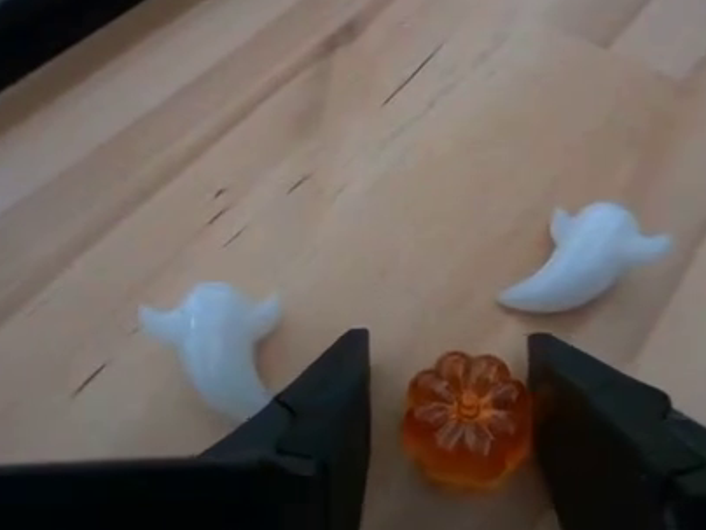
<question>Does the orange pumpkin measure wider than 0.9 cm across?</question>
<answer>Yes.</answer>
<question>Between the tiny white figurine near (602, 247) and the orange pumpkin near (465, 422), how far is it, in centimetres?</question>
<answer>Approximately 4.3 cm.</answer>
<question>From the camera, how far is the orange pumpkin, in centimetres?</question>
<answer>Approximately 9.3 cm.</answer>
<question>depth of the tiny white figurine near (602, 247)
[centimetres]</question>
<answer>Approximately 10.9 cm.</answer>
